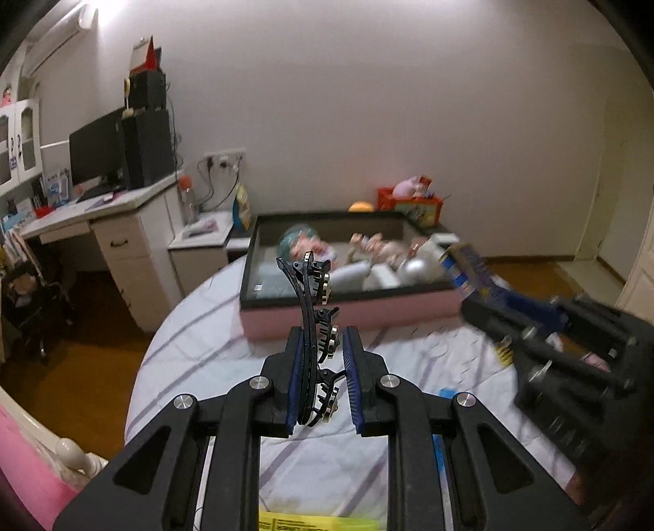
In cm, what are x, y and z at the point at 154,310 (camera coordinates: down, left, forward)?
(20.5, 83.0, 104.9)

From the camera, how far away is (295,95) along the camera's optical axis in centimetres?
106.0

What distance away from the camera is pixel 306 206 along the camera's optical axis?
4.620 ft

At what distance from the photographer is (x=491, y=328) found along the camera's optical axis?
0.104 m

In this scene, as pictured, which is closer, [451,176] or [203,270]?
[203,270]

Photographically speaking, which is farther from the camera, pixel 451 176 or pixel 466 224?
pixel 466 224

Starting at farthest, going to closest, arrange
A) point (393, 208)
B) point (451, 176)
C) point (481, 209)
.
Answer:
point (481, 209) > point (451, 176) > point (393, 208)

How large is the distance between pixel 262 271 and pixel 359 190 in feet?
3.902

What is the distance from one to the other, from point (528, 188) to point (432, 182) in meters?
0.983

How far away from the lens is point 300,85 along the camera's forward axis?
103.1cm

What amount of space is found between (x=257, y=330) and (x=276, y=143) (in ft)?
3.925

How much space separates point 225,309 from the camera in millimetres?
306

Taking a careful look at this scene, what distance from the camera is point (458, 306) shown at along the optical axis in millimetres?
290

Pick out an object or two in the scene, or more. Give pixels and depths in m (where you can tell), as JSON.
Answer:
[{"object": "white desk", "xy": [102, 228]}, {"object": "pink box", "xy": [348, 314], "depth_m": 0.266}, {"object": "long black hair clip", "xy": [312, 310], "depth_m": 0.121}]

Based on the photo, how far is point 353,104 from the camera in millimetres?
1111

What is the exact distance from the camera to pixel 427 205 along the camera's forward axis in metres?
1.230

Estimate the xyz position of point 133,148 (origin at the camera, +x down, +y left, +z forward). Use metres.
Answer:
(-0.542, 0.839, 0.795)

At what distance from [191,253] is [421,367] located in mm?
1106
